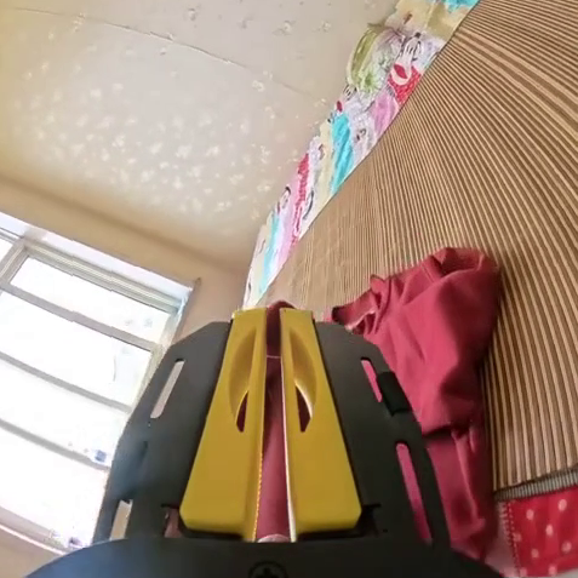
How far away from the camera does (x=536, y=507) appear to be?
0.630ft

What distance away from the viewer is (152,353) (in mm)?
2198

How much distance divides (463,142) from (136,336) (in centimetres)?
227.9

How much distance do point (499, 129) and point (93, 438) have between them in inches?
89.12

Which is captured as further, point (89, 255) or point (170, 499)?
point (89, 255)

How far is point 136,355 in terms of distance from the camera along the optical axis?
2.149 m

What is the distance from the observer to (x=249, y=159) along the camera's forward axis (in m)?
1.913

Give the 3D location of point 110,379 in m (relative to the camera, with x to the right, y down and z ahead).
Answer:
(-1.165, 0.582, 1.970)

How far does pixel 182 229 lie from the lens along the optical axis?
7.784ft

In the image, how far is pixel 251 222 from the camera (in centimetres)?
226.0

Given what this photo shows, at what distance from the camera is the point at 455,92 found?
0.573m

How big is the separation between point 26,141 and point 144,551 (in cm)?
284.2

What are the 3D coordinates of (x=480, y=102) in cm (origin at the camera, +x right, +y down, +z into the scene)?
(33.1, -32.4, 48.6)

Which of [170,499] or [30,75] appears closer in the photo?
[170,499]

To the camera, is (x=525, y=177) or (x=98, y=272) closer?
(x=525, y=177)

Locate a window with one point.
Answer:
[12, 378]

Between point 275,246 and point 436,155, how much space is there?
114.2 centimetres

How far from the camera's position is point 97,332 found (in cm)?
212.0
